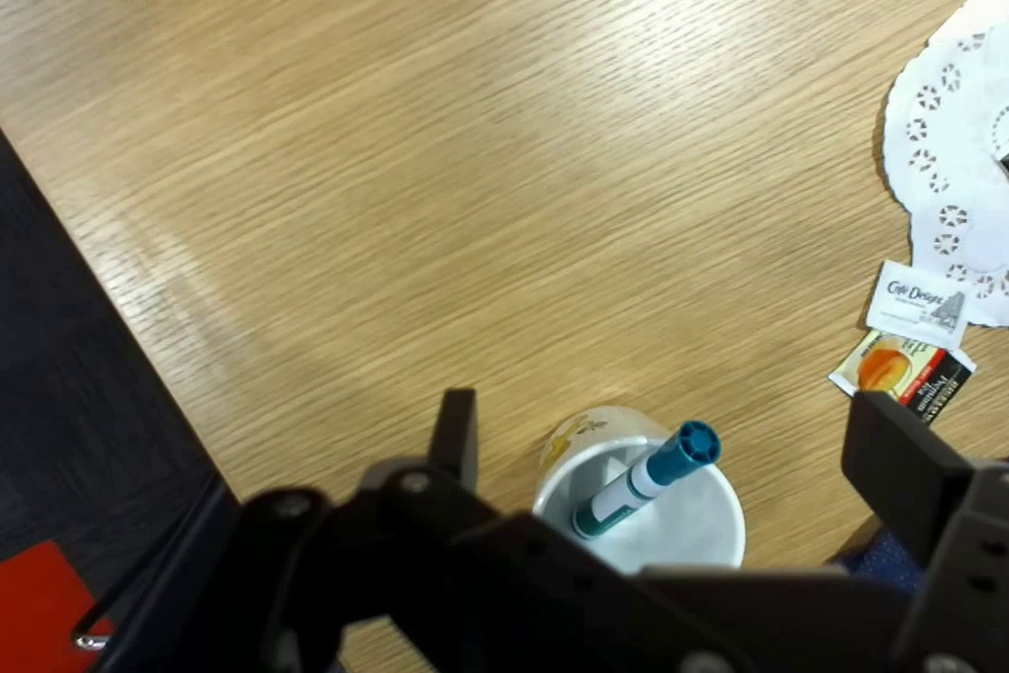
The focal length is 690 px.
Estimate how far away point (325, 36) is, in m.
0.340
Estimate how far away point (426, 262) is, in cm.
36.0
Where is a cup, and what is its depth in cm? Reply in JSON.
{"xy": [705, 512], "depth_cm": 29.9}
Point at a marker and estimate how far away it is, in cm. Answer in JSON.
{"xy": [689, 451], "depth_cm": 25.3}
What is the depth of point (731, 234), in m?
0.365
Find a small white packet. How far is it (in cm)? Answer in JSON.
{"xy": [921, 300], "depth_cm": 37.2}
